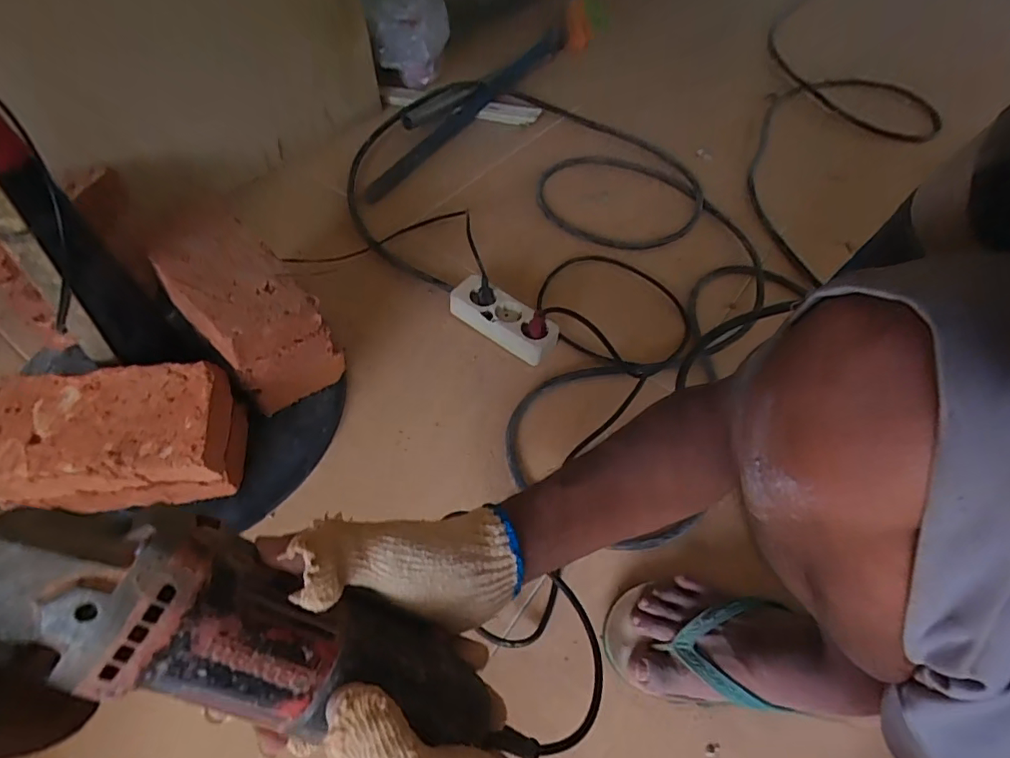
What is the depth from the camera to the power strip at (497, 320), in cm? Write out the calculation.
Edge pixels: (453, 288), (551, 348)
True size across the line of sight ≈ 15.6 cm
Apparent size = √((551 - 453)² + (348 - 288)²) = 115 px
Focal length ≈ 510 px
Depth = focal length × true size / apparent size = 510 × 15.6 / 115 = 69.2 cm
